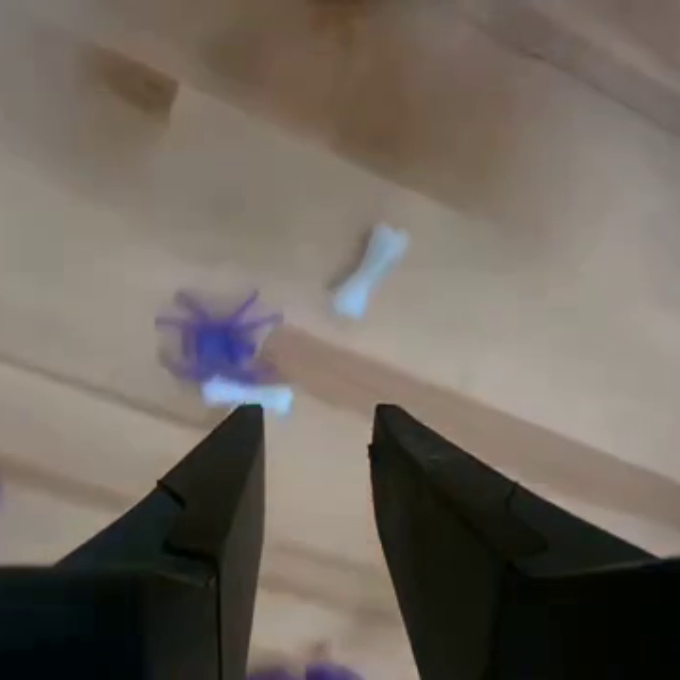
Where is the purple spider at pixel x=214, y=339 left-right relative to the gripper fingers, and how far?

Left 1 inch.

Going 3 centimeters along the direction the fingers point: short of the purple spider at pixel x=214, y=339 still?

Yes.

